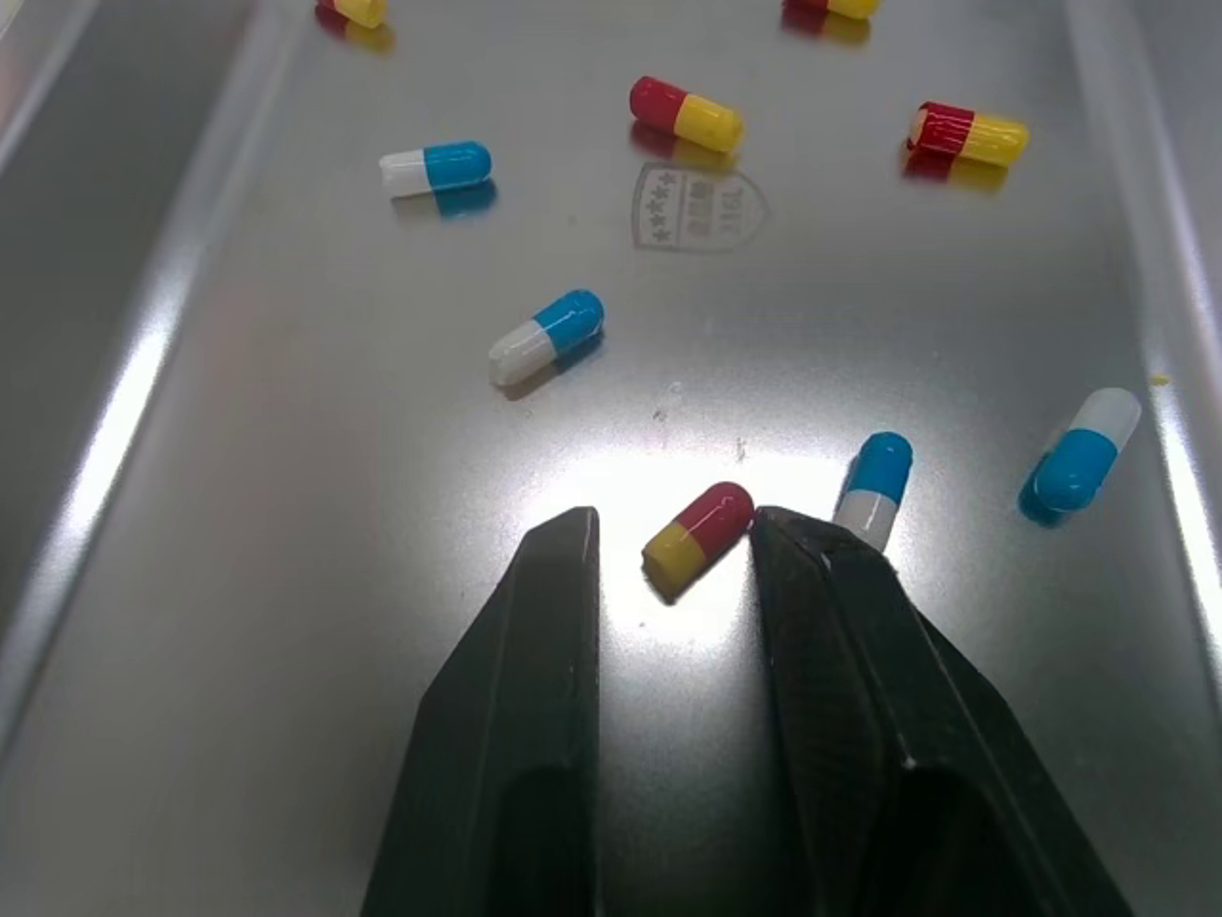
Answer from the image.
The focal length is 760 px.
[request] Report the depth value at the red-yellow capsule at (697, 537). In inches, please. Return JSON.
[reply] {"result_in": 3.9}
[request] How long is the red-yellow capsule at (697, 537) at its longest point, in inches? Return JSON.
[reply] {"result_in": 0.7}
